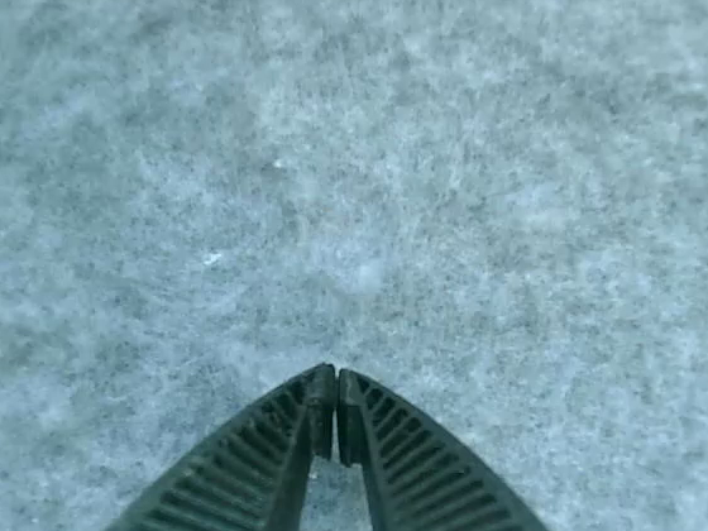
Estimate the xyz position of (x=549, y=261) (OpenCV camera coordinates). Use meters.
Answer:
(0.046, -0.001, 0.133)

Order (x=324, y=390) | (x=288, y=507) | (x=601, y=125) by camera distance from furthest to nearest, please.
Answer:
(x=601, y=125), (x=324, y=390), (x=288, y=507)

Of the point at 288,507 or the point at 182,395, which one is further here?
the point at 182,395

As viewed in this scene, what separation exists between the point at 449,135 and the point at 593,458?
8.3 centimetres

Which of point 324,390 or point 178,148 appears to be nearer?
point 324,390

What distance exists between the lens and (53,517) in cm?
13.7

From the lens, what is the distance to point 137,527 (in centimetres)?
7.7

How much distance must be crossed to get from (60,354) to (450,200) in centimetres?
10.3

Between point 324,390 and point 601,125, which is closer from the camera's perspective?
point 324,390

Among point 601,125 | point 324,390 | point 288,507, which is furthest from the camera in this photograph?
point 601,125

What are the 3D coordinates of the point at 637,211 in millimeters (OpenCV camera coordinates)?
(67, -13, 133)

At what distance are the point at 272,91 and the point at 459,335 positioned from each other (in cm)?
7.8

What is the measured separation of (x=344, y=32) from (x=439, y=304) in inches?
2.92

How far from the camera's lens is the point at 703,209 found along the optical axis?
5.14 inches

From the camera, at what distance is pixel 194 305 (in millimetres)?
142

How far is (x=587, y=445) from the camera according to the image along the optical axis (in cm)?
12.6

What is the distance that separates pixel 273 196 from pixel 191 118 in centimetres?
3.1

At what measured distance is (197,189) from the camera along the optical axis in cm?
14.6

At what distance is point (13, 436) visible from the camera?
0.14 metres

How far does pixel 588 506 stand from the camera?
12.4 centimetres

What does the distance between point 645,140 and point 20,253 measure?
0.516 feet

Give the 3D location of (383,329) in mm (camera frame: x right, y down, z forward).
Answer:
(7, 15, 135)

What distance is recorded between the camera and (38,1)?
16.1cm
